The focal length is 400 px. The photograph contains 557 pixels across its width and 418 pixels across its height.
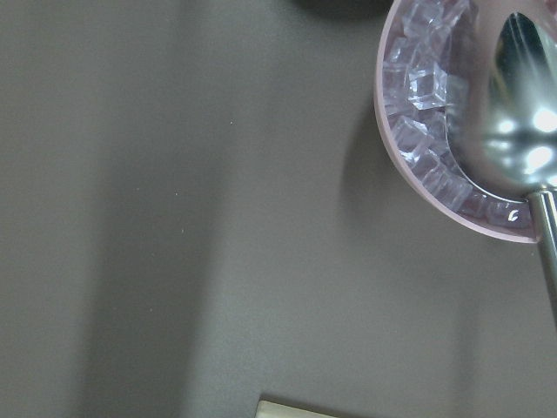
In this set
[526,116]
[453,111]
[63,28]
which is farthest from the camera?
[63,28]

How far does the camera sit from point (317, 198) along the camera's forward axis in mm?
338

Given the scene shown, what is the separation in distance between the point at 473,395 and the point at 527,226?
6.72 inches

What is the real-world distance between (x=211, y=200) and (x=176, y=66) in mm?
115

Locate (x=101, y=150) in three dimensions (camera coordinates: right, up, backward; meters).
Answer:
(-0.148, 0.048, -0.334)

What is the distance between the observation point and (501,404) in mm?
345

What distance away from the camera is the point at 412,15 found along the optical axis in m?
0.27

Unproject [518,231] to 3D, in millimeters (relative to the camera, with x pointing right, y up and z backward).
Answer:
(152, -15, -256)

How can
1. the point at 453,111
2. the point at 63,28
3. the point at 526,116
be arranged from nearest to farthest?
the point at 526,116, the point at 453,111, the point at 63,28

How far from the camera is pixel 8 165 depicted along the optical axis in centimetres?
33.4

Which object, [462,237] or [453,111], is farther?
[462,237]

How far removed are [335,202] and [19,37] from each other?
0.968ft

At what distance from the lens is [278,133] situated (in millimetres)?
336

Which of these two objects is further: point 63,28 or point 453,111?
point 63,28

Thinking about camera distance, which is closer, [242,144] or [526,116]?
[526,116]

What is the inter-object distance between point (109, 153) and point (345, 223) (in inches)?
8.10

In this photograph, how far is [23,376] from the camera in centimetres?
33.9

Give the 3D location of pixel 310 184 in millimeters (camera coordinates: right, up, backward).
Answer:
(26, 20, -338)

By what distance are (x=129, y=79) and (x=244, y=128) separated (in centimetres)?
10.3

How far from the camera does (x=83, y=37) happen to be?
13.03 inches

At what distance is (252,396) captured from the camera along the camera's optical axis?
13.49 inches

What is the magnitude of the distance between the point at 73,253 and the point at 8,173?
0.09 metres

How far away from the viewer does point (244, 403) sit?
1.124 feet
